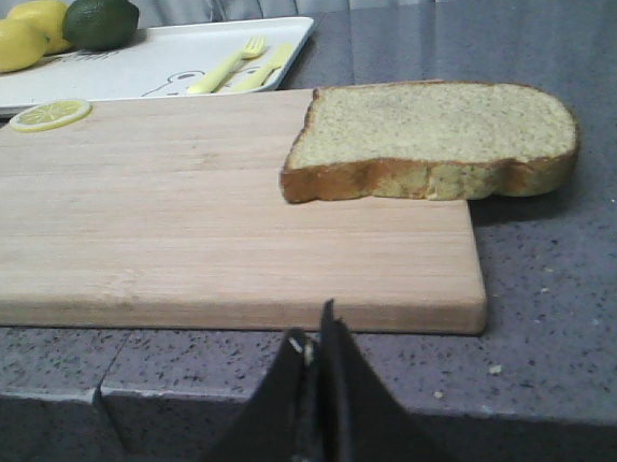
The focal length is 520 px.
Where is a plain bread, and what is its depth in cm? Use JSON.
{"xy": [430, 139], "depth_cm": 25.9}
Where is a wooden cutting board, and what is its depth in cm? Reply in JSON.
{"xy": [182, 224], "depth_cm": 25.0}
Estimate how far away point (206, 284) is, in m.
0.209
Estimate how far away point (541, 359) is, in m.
0.179
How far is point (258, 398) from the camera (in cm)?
8.5
